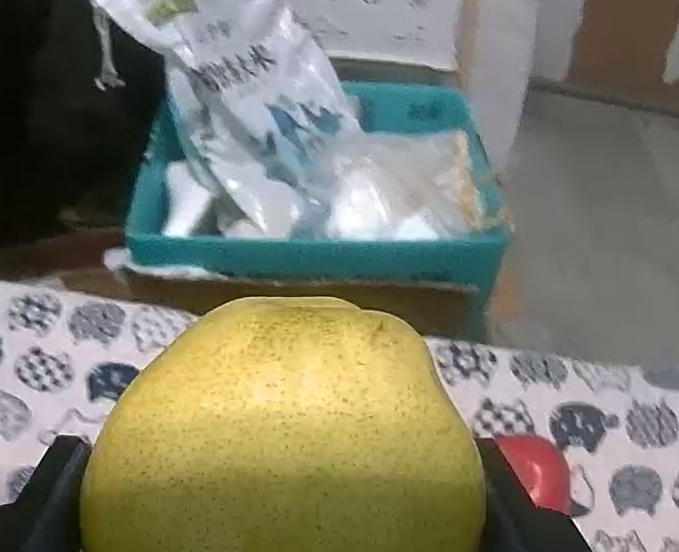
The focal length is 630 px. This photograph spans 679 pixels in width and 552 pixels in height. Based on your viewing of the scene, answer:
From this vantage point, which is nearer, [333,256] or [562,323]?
[333,256]

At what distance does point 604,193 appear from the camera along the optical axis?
1.267 m

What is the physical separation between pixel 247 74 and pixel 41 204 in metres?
0.468

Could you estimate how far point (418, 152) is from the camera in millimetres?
548

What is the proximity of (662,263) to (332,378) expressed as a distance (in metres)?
1.205

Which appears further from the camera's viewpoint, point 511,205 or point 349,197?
point 511,205

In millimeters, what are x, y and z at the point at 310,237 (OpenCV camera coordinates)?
(-27, -35, 590)

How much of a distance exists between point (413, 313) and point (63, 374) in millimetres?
334

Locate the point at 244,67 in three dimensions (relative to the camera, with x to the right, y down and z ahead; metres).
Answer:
(-0.093, -0.212, 0.616)

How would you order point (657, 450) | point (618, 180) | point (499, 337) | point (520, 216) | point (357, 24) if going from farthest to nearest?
point (618, 180) → point (520, 216) → point (499, 337) → point (357, 24) → point (657, 450)

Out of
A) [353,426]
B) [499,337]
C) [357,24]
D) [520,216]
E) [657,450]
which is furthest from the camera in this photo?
[520,216]

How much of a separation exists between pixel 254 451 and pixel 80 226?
36.50 inches

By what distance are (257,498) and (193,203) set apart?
57.4 cm

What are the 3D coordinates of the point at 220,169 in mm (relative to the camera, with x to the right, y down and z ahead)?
(-115, -104, 603)

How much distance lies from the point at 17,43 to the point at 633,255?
1.075m

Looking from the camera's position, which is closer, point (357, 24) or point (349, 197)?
point (349, 197)

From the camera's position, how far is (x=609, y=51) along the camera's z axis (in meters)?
1.510

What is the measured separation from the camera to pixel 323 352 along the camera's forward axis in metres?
0.090

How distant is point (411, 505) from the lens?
0.083 meters

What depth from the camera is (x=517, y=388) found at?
15.81 inches

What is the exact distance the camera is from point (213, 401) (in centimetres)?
8.6

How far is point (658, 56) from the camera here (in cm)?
148.9

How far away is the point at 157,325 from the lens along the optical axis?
424mm
